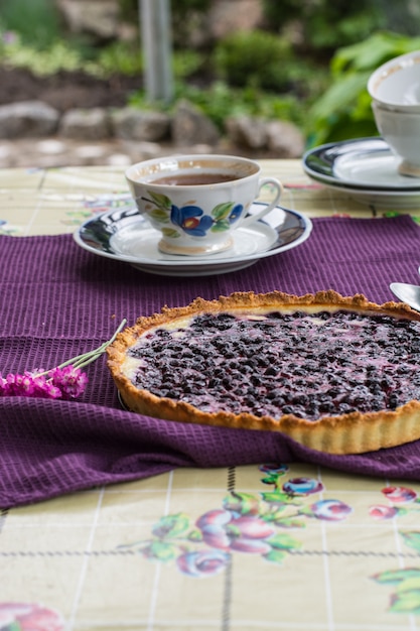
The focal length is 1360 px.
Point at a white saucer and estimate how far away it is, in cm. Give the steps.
Location: (148, 257)
Opposite edges: (78, 243), (307, 237)
Size in pixels = √((307 - 78)² + (243 - 237)²) = 229 px
Physical size ≈ 15.3 cm
Distance = focal length · physical size / size in pixels = 1360 · 15.3 / 229 = 90.9 cm
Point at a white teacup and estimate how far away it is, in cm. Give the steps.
Location: (197, 199)
Opposite edges: (135, 201), (278, 199)
Size in pixels = √((278 - 135)² + (201 - 199)²) = 143 px
Physical size ≈ 9.2 cm
Distance = focal length · physical size / size in pixels = 1360 · 9.2 / 143 = 87.5 cm
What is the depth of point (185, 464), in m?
0.67
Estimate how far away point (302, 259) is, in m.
0.91
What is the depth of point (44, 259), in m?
0.92
